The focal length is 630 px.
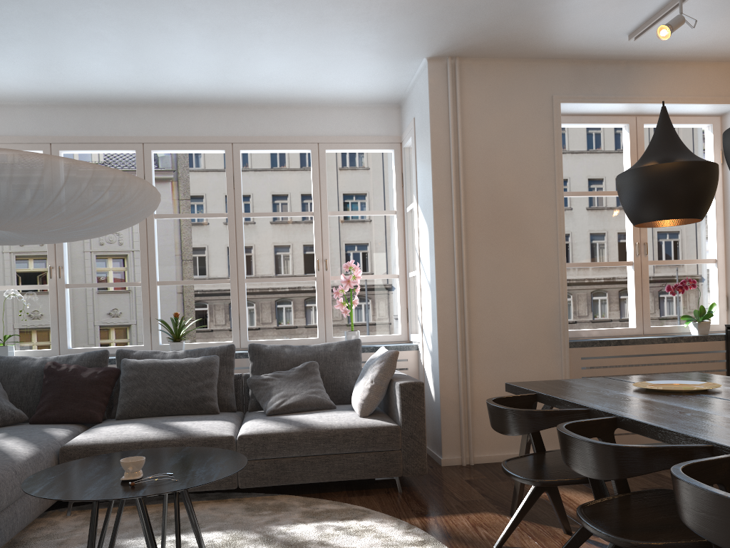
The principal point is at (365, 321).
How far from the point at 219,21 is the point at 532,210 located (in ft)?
7.74

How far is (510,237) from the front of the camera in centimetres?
439

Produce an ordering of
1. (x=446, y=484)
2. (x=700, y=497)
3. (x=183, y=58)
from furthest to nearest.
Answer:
1. (x=183, y=58)
2. (x=446, y=484)
3. (x=700, y=497)

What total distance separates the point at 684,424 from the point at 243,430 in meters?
2.45

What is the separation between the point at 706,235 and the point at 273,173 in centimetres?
3839

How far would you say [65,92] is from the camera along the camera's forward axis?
4.67 metres

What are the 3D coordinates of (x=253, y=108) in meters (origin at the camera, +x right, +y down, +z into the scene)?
(-0.90, -1.72, 5.08)

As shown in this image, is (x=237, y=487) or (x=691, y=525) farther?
(x=237, y=487)

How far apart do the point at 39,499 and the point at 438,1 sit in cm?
340

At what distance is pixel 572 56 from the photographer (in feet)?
14.3

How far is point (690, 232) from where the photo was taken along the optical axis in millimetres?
48050

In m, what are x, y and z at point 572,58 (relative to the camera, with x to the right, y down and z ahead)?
(1.45, -1.83, 4.39)

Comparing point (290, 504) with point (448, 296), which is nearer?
point (290, 504)

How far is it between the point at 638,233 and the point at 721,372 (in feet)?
3.85

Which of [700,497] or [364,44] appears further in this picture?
[364,44]

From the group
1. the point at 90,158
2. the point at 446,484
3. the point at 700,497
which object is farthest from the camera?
the point at 90,158

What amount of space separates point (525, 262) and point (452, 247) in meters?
0.53

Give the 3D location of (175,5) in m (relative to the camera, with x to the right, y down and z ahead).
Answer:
(-1.04, -1.73, 3.45)

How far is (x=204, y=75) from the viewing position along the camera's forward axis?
445 cm

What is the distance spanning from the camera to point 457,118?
4.31m

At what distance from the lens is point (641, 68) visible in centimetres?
451

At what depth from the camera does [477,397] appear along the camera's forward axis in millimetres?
4361

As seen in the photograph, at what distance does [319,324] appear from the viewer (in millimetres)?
5158
